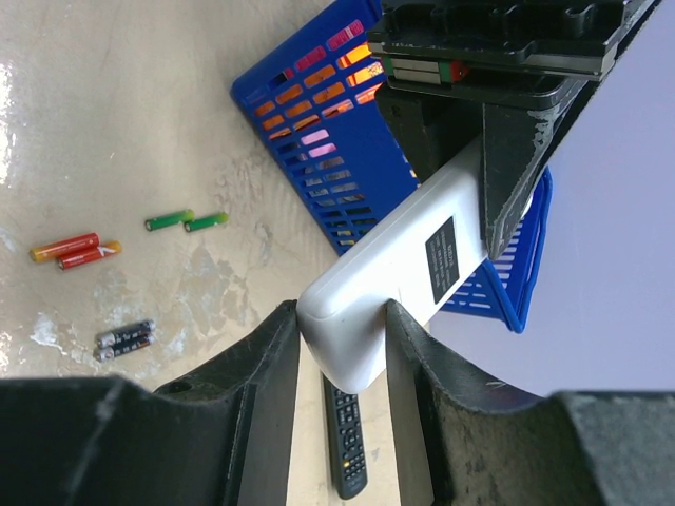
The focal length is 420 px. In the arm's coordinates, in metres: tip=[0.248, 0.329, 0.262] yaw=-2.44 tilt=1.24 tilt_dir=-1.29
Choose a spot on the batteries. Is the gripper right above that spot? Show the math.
Batteries: at (185, 217)
Where the gripper would land: (341, 309)
Offset right in the picture ≈ 0.069 m (as if seen from straight overhead; perspective puts the point's pixel left of the landing spot)
Offset up in the picture ≈ 0.091 m
Picture right, in the arm's axes = (cos(yaw), sin(yaw)) = (cos(-2.44), sin(-2.44)) = (-0.764, -0.645)
Picture up, in the arm's axes = (-sin(yaw), cos(yaw)) = (0.645, -0.764)
Move = offset right × picture right + offset up × picture up = 0.069 × (-0.764, -0.645) + 0.091 × (0.645, -0.764) = (0.006, -0.114) m
Target = tip + move = (0.248, 0.329) + (0.006, -0.114) = (0.254, 0.215) m
Length of the move = √(0.006² + (-0.114)²) = 0.114 m
Lined up (within 0.02 m)? 0.114 ≥ 0.02, so no
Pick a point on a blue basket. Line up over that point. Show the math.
Blue basket: at (317, 158)
Where the gripper would land: (341, 309)
Offset right in the picture ≈ 0.177 m (as if seen from straight overhead; perspective puts the point's pixel left of the landing spot)
Offset up in the picture ≈ 0.166 m
Picture right, in the arm's axes = (cos(yaw), sin(yaw)) = (cos(-2.44), sin(-2.44)) = (-0.764, -0.645)
Picture up, in the arm's axes = (-sin(yaw), cos(yaw)) = (0.645, -0.764)
Move = offset right × picture right + offset up × picture up = 0.177 × (-0.764, -0.645) + 0.166 × (0.645, -0.764) = (-0.028, -0.241) m
Target = tip + move = (0.248, 0.329) + (-0.028, -0.241) = (0.220, 0.088) m
Length of the move = √((-0.028)² + (-0.241)²) = 0.243 m
Lined up already (within 0.02 m)? 0.243 ≥ 0.02, so no
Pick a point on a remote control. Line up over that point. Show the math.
Remote control: at (346, 443)
Where the gripper would land: (341, 309)
Offset right in the picture ≈ 0.288 m
Offset up in the picture ≈ -0.141 m
Picture right, in the arm's axes = (cos(yaw), sin(yaw)) = (cos(-2.44), sin(-2.44)) = (-0.764, -0.645)
Picture up, in the arm's axes = (-sin(yaw), cos(yaw)) = (0.645, -0.764)
Move = offset right × picture right + offset up × picture up = 0.288 × (-0.764, -0.645) + (-0.141) × (0.645, -0.764) = (-0.311, -0.078) m
Target = tip + move = (0.248, 0.329) + (-0.311, -0.078) = (-0.063, 0.251) m
Length of the move = √((-0.311)² + (-0.078)²) = 0.321 m
Lined up already (within 0.02 m)? 0.321 ≥ 0.02, so no
